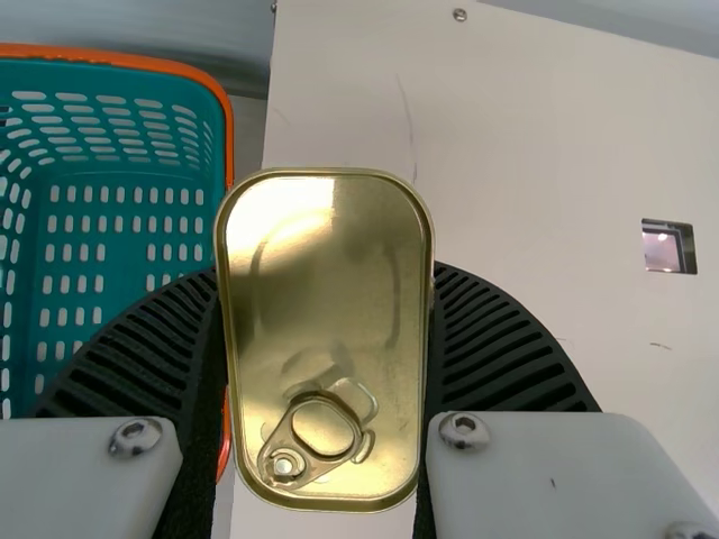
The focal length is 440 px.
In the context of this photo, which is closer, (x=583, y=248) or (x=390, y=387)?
(x=390, y=387)

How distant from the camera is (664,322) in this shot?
1.330 feet

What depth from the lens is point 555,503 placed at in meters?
0.057

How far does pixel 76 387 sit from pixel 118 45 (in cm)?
60.5

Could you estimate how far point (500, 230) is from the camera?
0.385m

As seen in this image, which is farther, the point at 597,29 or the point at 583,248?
the point at 597,29

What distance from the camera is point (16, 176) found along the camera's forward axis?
1.533ft

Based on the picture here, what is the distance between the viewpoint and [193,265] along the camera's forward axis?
0.539 m

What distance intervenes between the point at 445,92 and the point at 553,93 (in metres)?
0.116

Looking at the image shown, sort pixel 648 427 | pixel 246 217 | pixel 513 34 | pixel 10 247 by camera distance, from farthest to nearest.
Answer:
pixel 10 247
pixel 513 34
pixel 648 427
pixel 246 217

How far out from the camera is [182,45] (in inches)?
22.05

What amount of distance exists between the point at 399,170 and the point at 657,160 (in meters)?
0.281

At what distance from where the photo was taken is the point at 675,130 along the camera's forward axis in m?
0.457

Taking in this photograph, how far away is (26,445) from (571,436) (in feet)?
0.270

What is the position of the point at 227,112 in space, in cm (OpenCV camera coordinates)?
(-11.4, -13.0, 37.8)

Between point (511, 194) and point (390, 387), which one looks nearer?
point (390, 387)

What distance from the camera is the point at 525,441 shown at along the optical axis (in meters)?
0.065

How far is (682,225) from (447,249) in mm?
259

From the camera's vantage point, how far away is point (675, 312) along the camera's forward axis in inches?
16.16

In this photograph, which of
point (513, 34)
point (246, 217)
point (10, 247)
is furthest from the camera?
point (10, 247)

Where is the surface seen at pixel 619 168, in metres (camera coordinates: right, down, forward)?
(0.257, -0.092, 0.429)

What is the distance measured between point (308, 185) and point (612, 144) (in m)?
0.436

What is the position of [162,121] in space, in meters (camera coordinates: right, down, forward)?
(-0.204, -0.146, 0.451)
